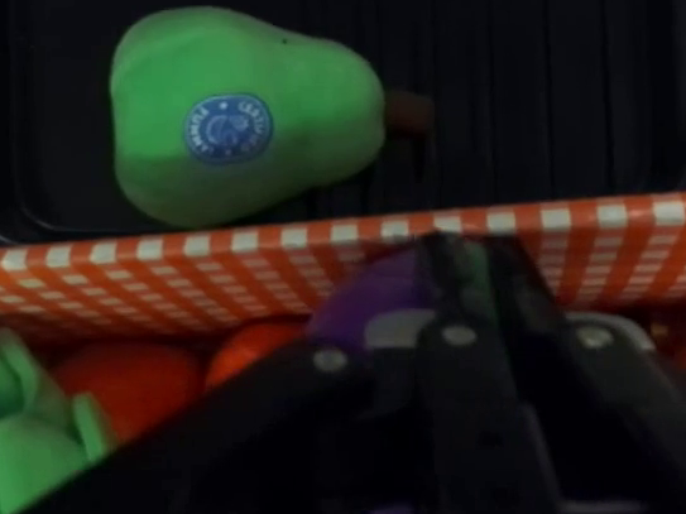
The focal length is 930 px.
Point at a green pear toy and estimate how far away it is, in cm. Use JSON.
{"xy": [241, 106], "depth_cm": 24.1}
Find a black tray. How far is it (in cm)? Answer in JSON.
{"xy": [516, 39], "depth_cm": 29.1}
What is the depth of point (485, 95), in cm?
29.2
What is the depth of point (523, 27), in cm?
29.1
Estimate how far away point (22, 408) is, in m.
0.215
